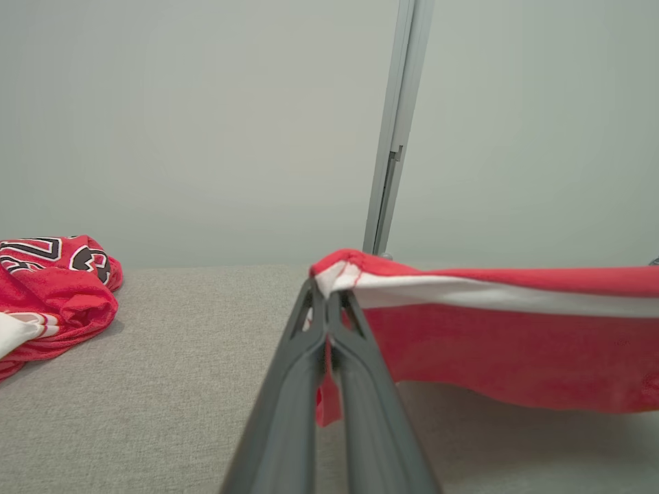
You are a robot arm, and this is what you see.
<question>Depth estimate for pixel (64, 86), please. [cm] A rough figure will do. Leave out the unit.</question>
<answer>54</answer>
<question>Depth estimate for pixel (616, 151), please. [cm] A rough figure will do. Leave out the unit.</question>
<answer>86</answer>
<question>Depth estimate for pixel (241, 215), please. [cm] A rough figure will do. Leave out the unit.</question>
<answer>71</answer>
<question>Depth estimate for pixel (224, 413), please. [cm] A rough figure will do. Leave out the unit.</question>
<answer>24</answer>
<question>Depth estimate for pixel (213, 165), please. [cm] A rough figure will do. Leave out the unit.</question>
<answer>66</answer>
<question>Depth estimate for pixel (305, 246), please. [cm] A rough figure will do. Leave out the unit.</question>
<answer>78</answer>
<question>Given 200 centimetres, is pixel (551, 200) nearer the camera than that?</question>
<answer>Yes</answer>
